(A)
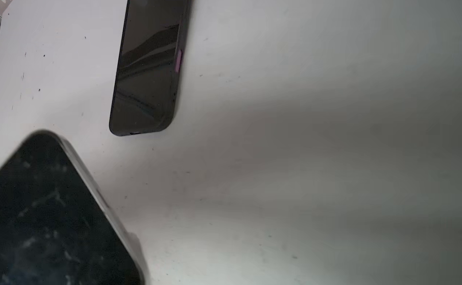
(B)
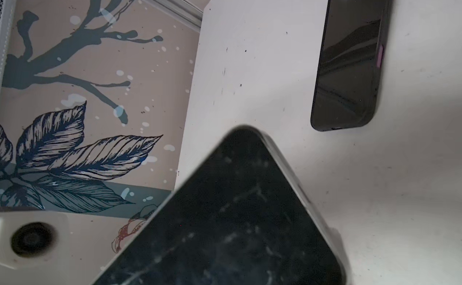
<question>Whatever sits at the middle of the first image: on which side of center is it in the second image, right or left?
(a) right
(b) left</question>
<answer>a</answer>
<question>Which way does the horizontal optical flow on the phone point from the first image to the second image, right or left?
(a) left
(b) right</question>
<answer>b</answer>
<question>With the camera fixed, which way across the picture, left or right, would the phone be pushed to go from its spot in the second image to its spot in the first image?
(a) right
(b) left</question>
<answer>b</answer>
